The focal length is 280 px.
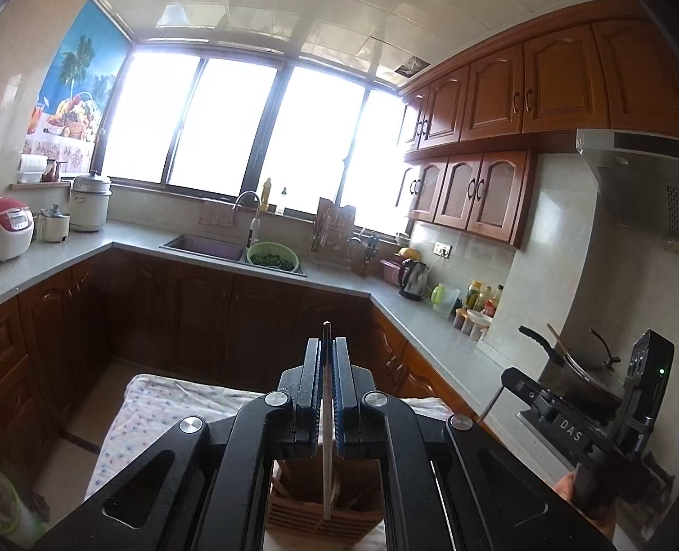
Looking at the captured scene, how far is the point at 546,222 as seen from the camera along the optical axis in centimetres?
84.0

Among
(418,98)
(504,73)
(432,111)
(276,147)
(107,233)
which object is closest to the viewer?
(504,73)

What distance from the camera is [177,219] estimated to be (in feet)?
5.35

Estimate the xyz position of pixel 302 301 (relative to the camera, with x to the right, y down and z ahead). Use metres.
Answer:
(-0.189, 0.135, 1.414)

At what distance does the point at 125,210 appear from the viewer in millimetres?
1521

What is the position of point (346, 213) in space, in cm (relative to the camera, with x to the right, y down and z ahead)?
(4.7, -41.5, 183.8)

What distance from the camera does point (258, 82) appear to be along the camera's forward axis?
5.508 ft

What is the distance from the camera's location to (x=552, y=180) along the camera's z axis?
808 millimetres

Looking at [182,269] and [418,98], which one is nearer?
[182,269]

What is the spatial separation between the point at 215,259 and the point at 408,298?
109.9 cm

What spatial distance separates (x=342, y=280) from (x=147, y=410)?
4.225 feet

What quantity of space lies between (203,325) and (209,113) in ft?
5.06

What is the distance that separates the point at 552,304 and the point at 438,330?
53.9cm

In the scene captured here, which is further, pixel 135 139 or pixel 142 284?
pixel 135 139

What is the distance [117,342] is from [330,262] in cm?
145.0

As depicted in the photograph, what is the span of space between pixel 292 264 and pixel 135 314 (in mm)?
962

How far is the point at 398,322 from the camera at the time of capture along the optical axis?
1.17m

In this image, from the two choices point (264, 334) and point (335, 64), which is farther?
point (335, 64)

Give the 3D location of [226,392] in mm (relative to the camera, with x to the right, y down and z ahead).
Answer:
(-242, 254, 528)

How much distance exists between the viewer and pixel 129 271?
1.13 meters

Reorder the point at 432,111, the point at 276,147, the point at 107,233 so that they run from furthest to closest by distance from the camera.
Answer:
the point at 276,147, the point at 432,111, the point at 107,233

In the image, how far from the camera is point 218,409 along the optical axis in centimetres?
47.3

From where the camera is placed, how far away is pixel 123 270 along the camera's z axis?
1.12m
